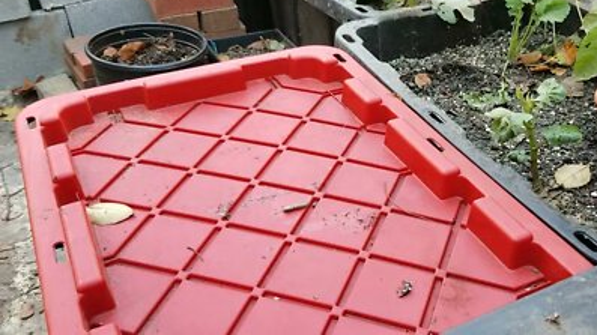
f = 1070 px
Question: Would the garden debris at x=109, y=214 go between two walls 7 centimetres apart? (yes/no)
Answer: Yes.

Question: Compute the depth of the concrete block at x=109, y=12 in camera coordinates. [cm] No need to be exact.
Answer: About 257 centimetres.

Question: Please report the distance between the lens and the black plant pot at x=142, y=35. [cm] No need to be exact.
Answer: About 235 centimetres.

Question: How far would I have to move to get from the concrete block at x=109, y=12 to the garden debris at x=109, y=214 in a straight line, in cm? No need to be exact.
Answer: About 108 centimetres.

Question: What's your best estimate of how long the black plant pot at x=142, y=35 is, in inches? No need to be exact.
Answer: About 10 inches.

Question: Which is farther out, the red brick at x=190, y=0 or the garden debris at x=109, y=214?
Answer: The red brick.

